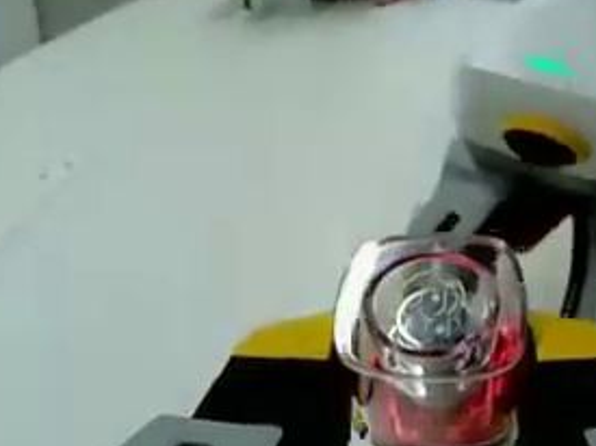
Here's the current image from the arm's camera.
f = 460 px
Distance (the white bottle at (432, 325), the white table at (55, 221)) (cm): 42.8
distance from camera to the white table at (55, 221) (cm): 42.1
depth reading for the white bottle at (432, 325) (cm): 9.2
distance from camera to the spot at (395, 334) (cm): 9.4
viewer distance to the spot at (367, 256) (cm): 10.9
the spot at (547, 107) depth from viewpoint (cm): 10.1
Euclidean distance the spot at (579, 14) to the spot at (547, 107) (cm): 3.0
